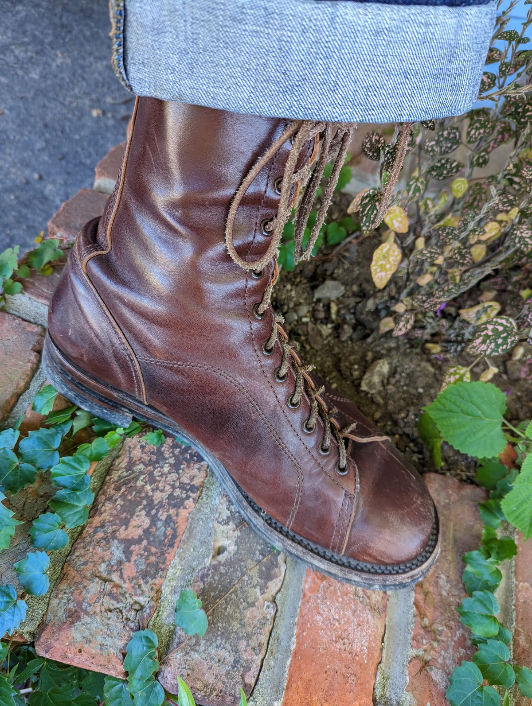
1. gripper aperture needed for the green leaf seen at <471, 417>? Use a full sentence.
The breadth of the green leaf seen at <471, 417> is about 54 mm.
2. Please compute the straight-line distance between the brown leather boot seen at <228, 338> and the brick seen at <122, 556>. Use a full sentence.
A string stretched from the brown leather boot seen at <228, 338> to the brick seen at <122, 556> would measure 158 mm.
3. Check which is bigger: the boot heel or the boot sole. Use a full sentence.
Comparing the real dimensions of the boot heel and the boot sole, the bigger is the boot sole.
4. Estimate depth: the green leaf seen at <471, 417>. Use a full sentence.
The camera sees the green leaf seen at <471, 417> at a depth of 430 mm.
